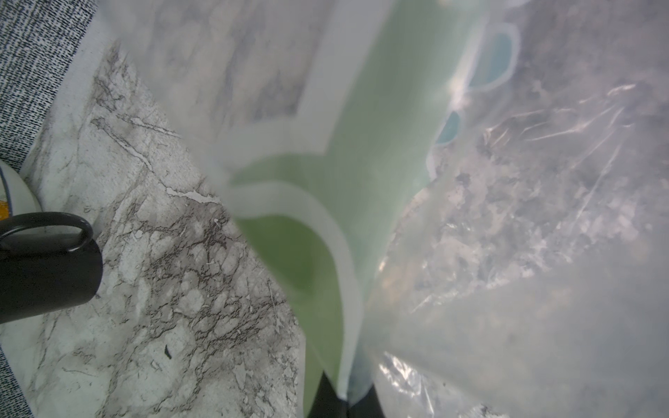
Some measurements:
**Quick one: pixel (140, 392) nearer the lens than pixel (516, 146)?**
Nope

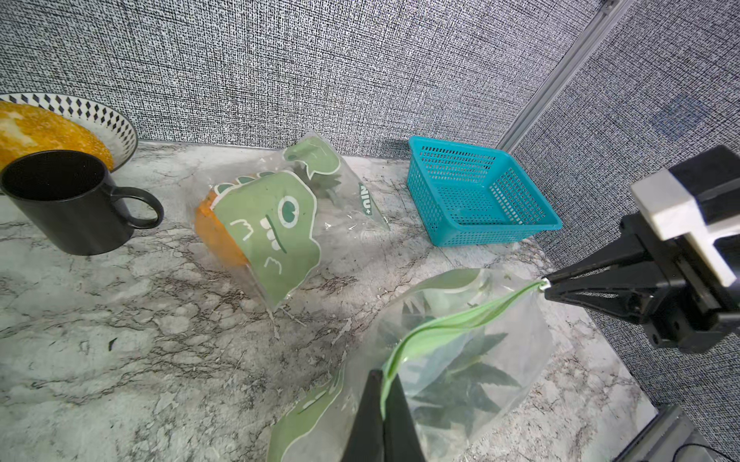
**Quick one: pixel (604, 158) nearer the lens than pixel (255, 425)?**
Nope

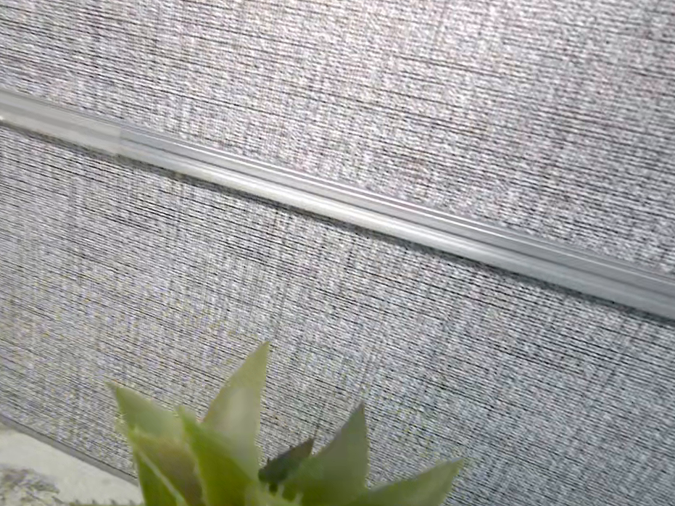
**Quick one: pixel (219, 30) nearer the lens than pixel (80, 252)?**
Yep

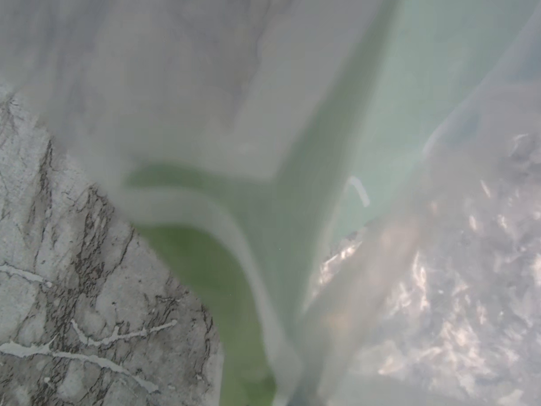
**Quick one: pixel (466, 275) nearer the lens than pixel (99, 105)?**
Yep

